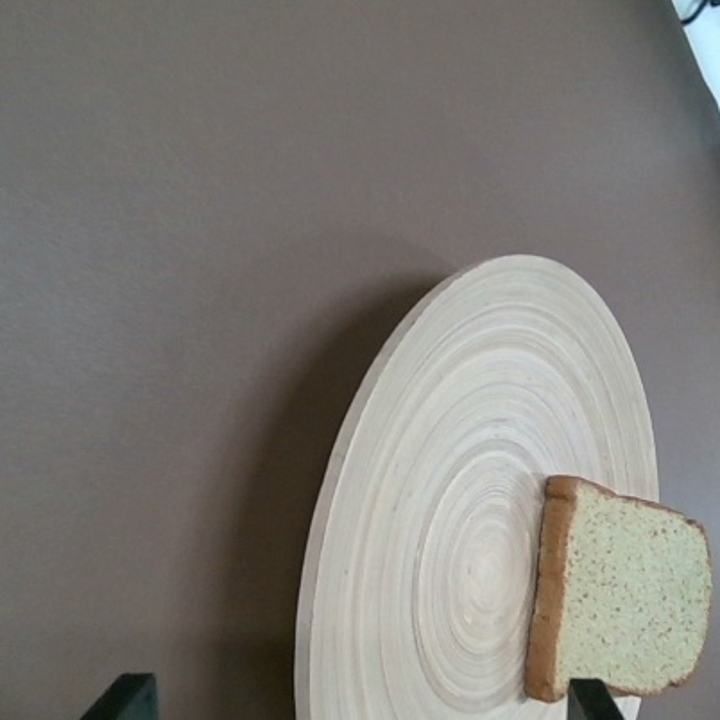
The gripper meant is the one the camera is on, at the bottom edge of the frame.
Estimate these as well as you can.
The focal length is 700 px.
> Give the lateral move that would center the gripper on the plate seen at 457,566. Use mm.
32 millimeters to the right
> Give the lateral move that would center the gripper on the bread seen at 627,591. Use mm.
133 millimeters to the right
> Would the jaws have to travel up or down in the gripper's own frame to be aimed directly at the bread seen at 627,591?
down
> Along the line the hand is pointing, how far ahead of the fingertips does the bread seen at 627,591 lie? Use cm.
about 22.0 centimeters
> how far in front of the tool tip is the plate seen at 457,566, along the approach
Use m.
about 0.152 meters
